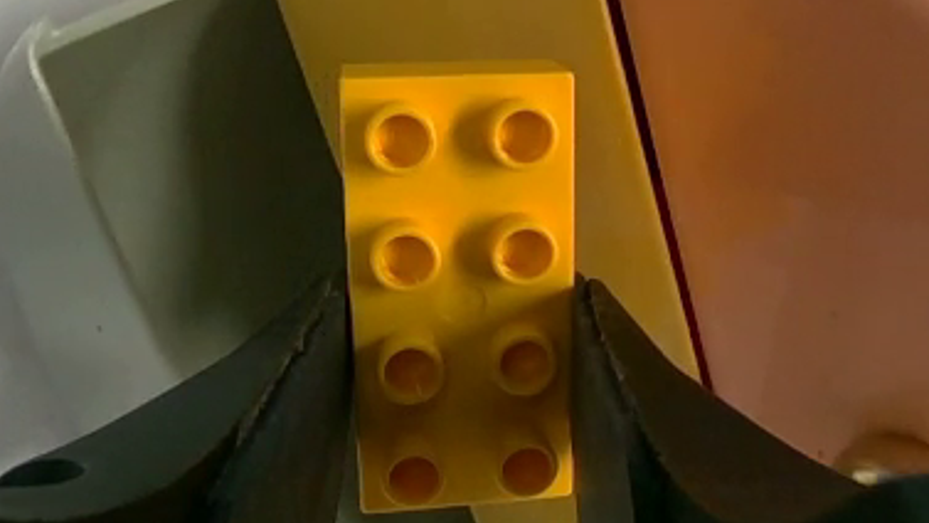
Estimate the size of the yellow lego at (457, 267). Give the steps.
Actual span ≈ 6.4 cm
Opposite edges: (457, 65), (457, 504)
Apparent span = 504 − 65 = 439 px
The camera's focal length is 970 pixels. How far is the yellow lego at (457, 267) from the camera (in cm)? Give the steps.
Depth = focal length × actual span / apparent span = 970 × 6.4 / 439 = 14.1 cm
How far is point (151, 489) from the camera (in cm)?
6.9
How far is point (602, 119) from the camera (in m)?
0.165
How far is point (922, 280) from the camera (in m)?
0.147
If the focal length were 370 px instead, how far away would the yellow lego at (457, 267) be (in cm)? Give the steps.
Depth = focal length × actual span / apparent span = 370 × 6.4 / 439 = 5.4 cm
